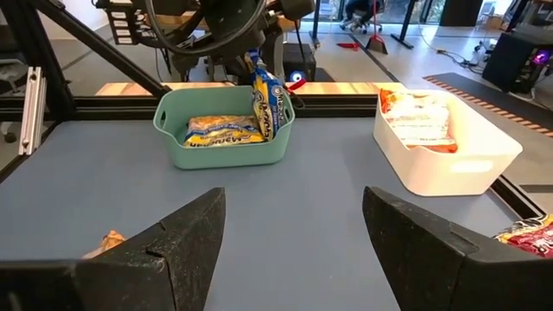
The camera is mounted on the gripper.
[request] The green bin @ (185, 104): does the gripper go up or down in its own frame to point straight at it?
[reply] down
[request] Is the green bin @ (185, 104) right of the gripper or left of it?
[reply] left
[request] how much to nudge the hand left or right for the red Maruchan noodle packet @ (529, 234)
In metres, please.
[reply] right: 0.206
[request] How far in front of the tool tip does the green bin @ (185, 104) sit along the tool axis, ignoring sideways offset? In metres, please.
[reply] 0.390
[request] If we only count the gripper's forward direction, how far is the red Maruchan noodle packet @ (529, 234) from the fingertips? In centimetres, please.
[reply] 10.1
